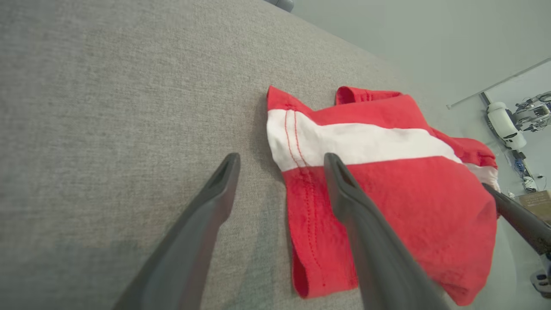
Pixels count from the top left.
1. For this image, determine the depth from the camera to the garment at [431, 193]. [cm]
About 12.1 centimeters from the camera.
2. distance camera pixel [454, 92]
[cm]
It's 101.3 centimeters away.
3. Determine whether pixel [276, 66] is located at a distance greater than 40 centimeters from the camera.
no
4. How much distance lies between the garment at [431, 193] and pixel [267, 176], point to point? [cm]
About 9.7 centimeters.
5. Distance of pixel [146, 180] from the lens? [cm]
Roughly 10.0 centimeters from the viewpoint.
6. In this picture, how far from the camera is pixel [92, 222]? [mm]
Depth: 84 millimeters.
